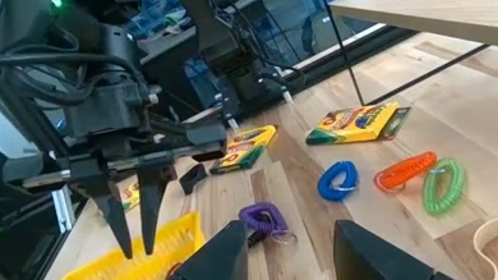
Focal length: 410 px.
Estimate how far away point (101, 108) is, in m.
0.309
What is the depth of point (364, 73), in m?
0.663
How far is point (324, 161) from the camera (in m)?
0.481
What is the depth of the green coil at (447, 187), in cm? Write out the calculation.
Real size ≈ 3.2 cm
Edge pixels: (423, 187), (464, 187)
Apparent size = 464 − 423 = 41 px
Distance = focal length × real size ÷ apparent size = 410 × 3.2 ÷ 41 = 32.0 cm
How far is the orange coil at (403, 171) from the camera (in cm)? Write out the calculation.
Real size ≈ 5.7 cm
Edge pixels: (377, 185), (435, 156)
Apparent size = √((435 − 377)² + (185 − 156)²) = 65 px
Distance = focal length × real size ÷ apparent size = 410 × 5.7 ÷ 65 = 36.0 cm
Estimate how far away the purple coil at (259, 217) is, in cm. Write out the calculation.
Real size ≈ 4.3 cm
Edge pixels: (239, 217), (282, 217)
Apparent size = 282 − 239 = 43 px
Distance = focal length × real size ÷ apparent size = 410 × 4.3 ÷ 43 = 41.0 cm
